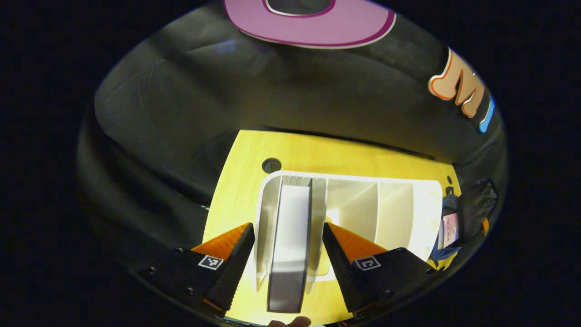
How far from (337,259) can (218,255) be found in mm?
93

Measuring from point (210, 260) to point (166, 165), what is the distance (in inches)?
15.84

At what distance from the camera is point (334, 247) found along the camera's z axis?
0.106 metres

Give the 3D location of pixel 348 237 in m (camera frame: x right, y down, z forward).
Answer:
(0.053, 0.075, 0.112)

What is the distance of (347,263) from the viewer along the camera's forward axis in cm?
7.2

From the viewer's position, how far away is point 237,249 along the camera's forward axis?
0.094 metres

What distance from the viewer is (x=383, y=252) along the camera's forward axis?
7.0 cm

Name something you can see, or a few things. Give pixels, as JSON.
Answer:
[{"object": "blue schoolbag", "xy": [472, 204]}, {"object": "pink book", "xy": [450, 227]}, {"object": "yellow table", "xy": [244, 182]}, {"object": "white bookshelf", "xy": [400, 214]}]

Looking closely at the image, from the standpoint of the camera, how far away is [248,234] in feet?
0.438

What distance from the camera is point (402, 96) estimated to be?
7.67 inches

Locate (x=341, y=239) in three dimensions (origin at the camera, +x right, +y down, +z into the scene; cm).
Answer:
(4.5, 7.4, 11.0)

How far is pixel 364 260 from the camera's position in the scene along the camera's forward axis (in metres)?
0.066

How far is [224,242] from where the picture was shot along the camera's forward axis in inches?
3.89
